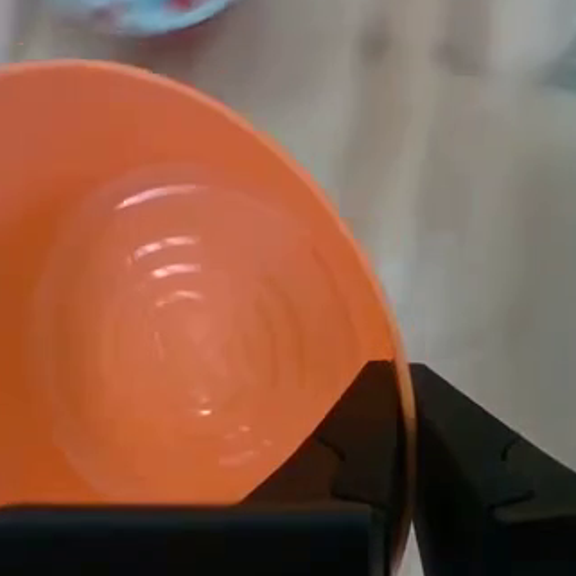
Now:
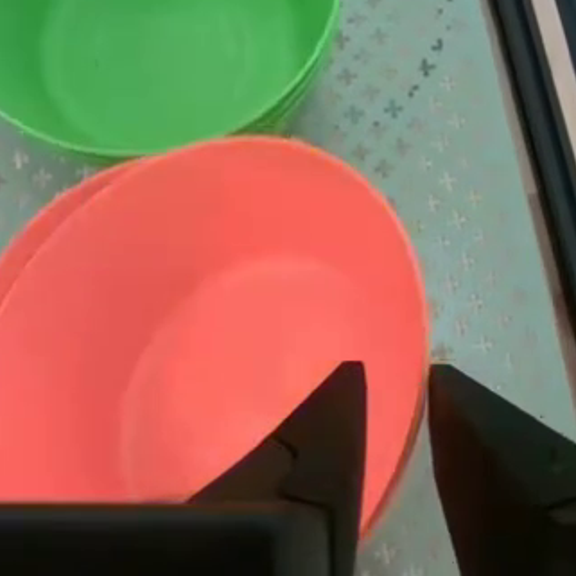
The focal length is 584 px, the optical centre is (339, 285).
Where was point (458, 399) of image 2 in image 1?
on the gripper
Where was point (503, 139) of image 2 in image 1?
out of view
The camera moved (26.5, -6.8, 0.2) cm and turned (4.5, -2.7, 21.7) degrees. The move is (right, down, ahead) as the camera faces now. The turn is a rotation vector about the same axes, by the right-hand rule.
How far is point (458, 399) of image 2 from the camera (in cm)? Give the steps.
Match in image 1: it moves with the camera, so can't triangulate
Depth by eye ≈ 8.8 cm
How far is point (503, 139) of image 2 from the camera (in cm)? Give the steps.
Match in image 1: out of view, so can't triangulate
Depth by eye ≈ 37.5 cm
